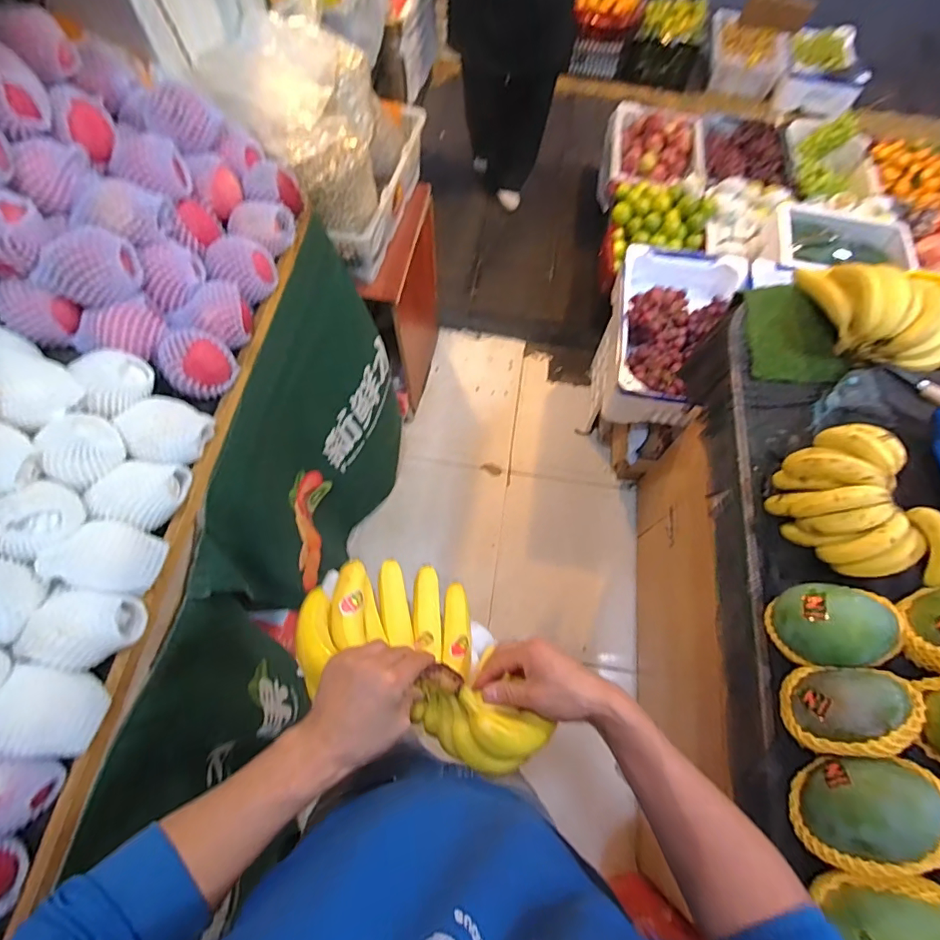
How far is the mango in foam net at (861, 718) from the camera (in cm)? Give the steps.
Edge pixels: (779, 709), (926, 715)
Physical size ≈ 18.1 cm
Apparent size = √((926 - 779)² + (715 - 709)²) = 147 px
Focal length ≈ 490 px
Depth = focal length × physical size / apparent size = 490 × 18.1 / 147 = 60.3 cm
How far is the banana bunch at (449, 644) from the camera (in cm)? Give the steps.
Edge pixels: (298, 611), (555, 728)
Physical size ≈ 31.7 cm
Apparent size = √((555 - 298)² + (728 - 611)²) = 282 px
Depth = focal length × physical size / apparent size = 490 × 31.7 / 282 = 55.1 cm
